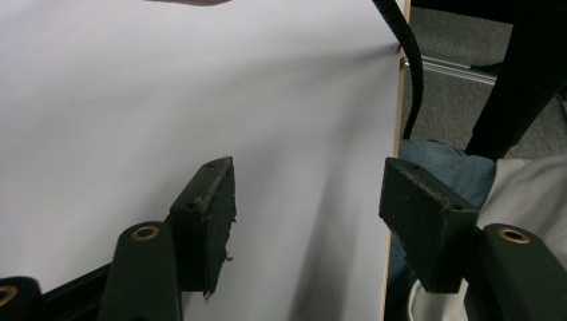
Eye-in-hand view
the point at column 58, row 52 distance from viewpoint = 0.204 metres.
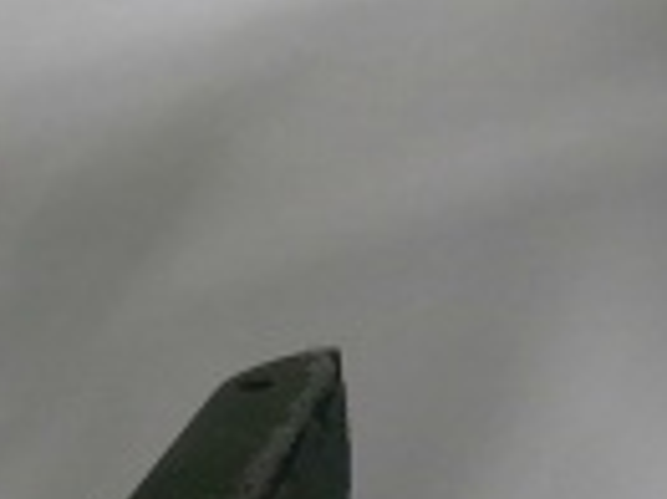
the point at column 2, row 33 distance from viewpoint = 0.214 metres.
